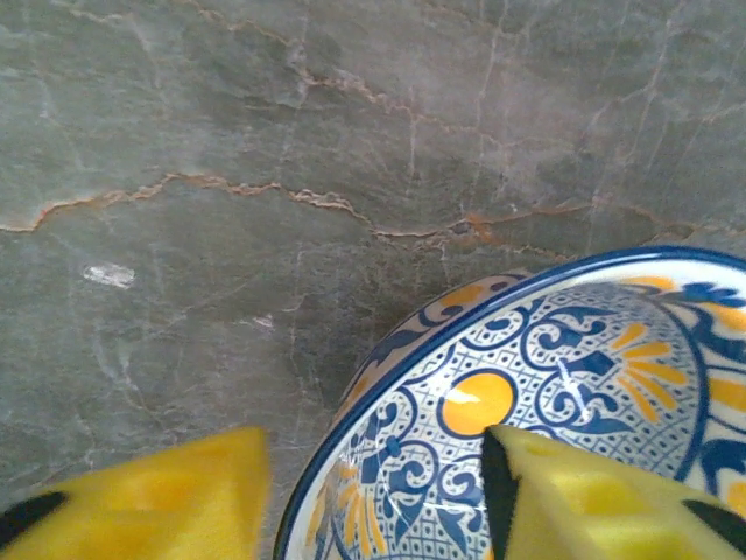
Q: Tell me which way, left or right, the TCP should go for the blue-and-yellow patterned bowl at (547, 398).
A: Right
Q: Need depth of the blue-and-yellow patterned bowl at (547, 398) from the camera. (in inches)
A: Around 5.4 in
